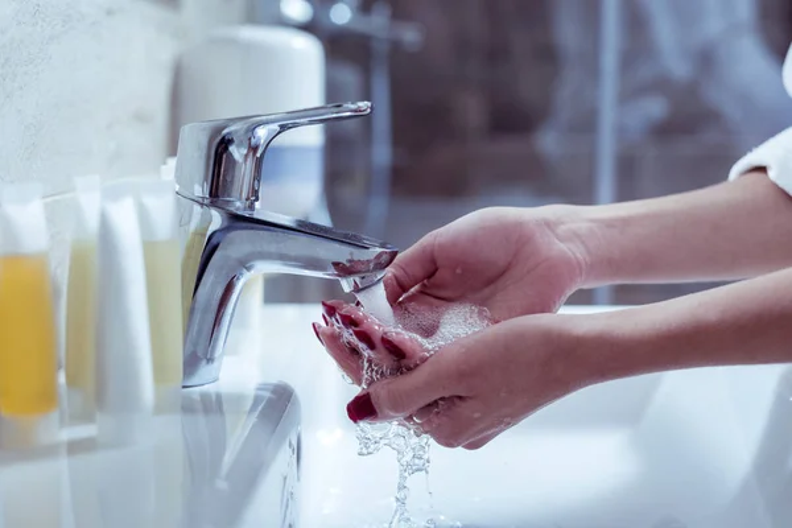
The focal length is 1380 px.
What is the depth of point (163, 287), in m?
0.76
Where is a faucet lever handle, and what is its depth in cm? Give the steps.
Location: (240, 152)
Endpoints: (177, 182), (367, 102)
Apparent span = √((367 − 177)² + (182 − 102)²) = 206 px
True span ≈ 10.9 cm
Distance = focal length × true span ÷ apparent span = 1380 × 10.9 ÷ 206 = 73.0 cm
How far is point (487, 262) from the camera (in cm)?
89.5
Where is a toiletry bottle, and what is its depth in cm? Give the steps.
Location: (122, 325)
Endpoints: (119, 185), (127, 444)
Apparent span = √((127 − 119)² + (444 − 185)²) = 259 px
True span ≈ 13.6 cm
Distance = focal length × true span ÷ apparent span = 1380 × 13.6 ÷ 259 = 72.5 cm
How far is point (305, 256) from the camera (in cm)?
73.2
